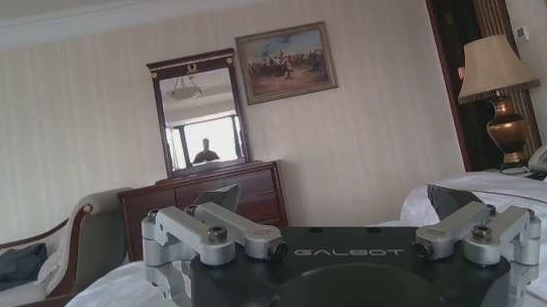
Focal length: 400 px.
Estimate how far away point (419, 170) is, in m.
3.41
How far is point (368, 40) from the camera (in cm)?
354.3
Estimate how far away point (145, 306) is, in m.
0.94
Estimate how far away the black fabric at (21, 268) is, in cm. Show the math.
Physical size ≈ 23.2 cm
Edges: (17, 250), (25, 282)
Size in the image = √((25 - 17)² + (282 - 250)²) = 33 px
Depth = focal length × physical size / size in the image = 400 × 23.2 / 33 = 281.2 cm
